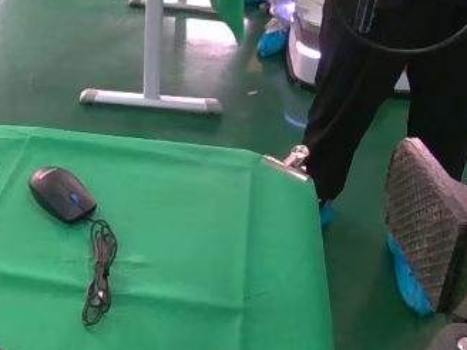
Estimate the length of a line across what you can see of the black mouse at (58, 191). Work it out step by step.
Physical size ≈ 9.4 cm
Edge pixels: (38, 171), (86, 218)
Size in pixels = √((86 - 38)² + (218 - 171)²) = 67 px
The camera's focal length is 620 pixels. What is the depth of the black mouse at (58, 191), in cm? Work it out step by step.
Depth = focal length × physical size / size in pixels = 620 × 9.4 / 67 = 87.0 cm
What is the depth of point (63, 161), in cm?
90.9
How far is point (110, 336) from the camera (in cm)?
66.2
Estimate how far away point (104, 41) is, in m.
2.898
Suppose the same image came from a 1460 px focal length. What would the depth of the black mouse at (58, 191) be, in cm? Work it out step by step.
Depth = focal length × physical size / size in pixels = 1460 × 9.4 / 67 = 204.8 cm
